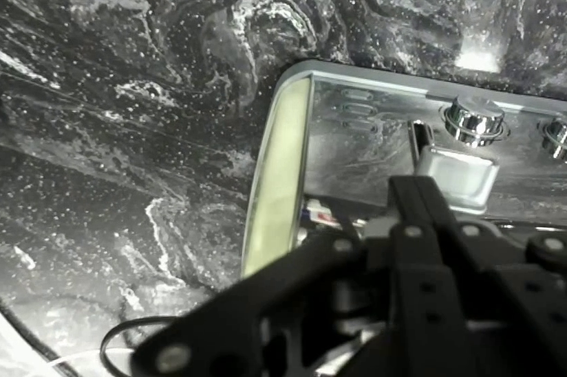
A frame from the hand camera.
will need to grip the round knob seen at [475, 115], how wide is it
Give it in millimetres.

29

